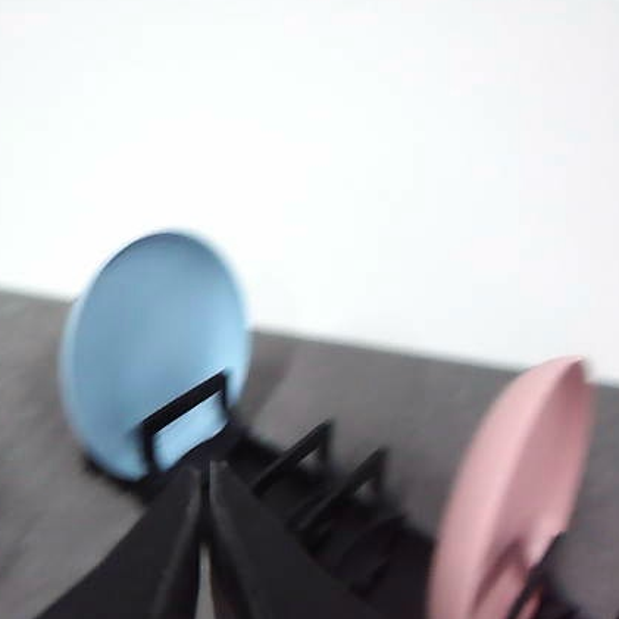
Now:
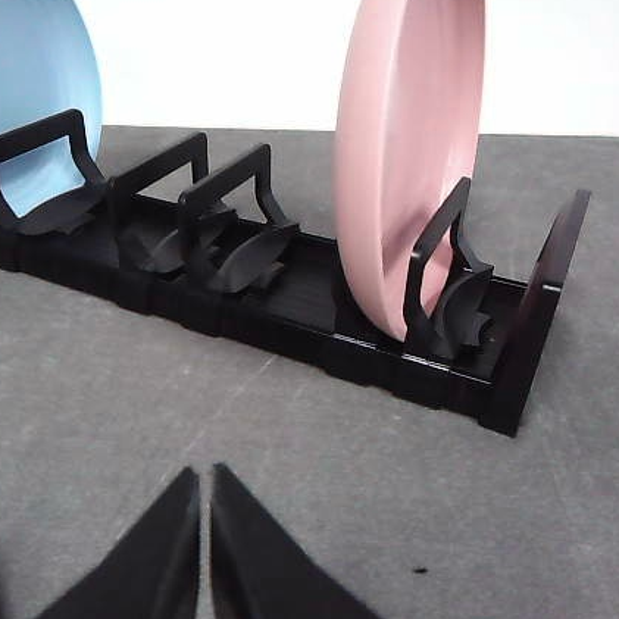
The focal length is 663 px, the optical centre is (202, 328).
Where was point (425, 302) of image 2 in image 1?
out of view
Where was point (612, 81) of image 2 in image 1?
out of view
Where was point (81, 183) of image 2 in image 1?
[222, 426]
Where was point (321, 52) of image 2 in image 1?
[449, 296]
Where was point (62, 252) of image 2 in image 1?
hidden
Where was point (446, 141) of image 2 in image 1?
[547, 487]
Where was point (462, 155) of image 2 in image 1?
[561, 499]
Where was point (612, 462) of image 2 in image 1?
out of view
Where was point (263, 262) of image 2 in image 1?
[370, 558]
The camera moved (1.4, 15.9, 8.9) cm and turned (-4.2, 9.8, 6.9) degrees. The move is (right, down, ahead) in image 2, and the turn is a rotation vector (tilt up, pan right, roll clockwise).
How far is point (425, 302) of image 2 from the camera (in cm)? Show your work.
Same point in image 1: out of view, so can't triangulate
Estimated depth ≈ 36.9 cm
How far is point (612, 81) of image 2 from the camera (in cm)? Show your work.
Same point in image 1: out of view, so can't triangulate
Estimated depth ≈ 63.7 cm
